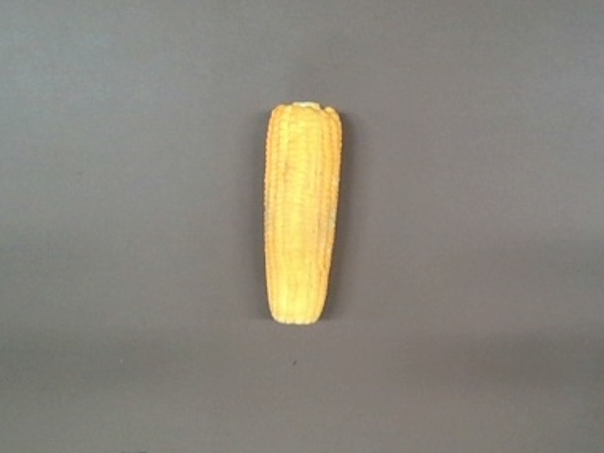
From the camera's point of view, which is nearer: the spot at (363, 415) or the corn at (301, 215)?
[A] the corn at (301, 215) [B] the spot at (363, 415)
A
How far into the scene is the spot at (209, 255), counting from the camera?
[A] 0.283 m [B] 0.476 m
B
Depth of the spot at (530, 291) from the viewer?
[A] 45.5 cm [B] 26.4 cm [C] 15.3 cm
A
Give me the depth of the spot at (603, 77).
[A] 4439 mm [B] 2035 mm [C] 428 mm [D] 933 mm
C
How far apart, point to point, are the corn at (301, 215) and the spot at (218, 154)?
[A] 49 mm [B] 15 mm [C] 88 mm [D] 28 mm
C
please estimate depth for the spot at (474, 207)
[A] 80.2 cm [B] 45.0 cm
B
